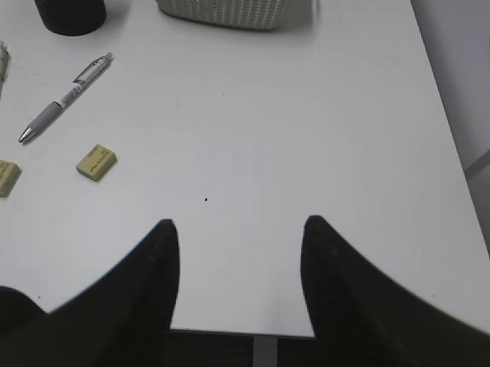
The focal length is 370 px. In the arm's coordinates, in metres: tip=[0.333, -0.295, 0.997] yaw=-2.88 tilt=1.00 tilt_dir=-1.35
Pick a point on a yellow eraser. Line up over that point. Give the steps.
Yellow eraser: at (101, 158)
Where the gripper would land: (224, 345)
Offset right in the picture ≈ -0.118 m
Offset up in the picture ≈ 0.159 m
Picture right, in the arm's axes = (cos(yaw), sin(yaw)) = (cos(-2.88), sin(-2.88)) = (-0.966, -0.259)
Picture up, in the arm's axes = (-sin(yaw), cos(yaw)) = (0.259, -0.966)
Move = offset right · picture right + offset up · picture up = -0.118 · (-0.966, -0.259) + 0.159 · (0.259, -0.966) = (0.155, -0.123) m
Target = tip + move = (0.333, -0.295) + (0.155, -0.123) = (0.488, -0.418) m
Distance to move = √(0.155² + (-0.123)²) = 0.198 m
Lined up before the move (within 0.02 m)? 0.198 ≥ 0.02, so no
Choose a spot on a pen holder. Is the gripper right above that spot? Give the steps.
Pen holder: at (65, 17)
Where the gripper would land: (224, 345)
Offset right in the picture ≈ -0.184 m
Offset up in the picture ≈ 0.337 m
Picture right, in the arm's axes = (cos(yaw), sin(yaw)) = (cos(-2.88), sin(-2.88)) = (-0.966, -0.259)
Picture up, in the arm's axes = (-sin(yaw), cos(yaw)) = (0.259, -0.966)
Move = offset right · picture right + offset up · picture up = -0.184 · (-0.966, -0.259) + 0.337 · (0.259, -0.966) = (0.265, -0.278) m
Target = tip + move = (0.333, -0.295) + (0.265, -0.278) = (0.598, -0.573) m
Distance to move = √(0.265² + (-0.278)²) = 0.384 m
Lined up (within 0.02 m)? 0.384 ≥ 0.02, so no
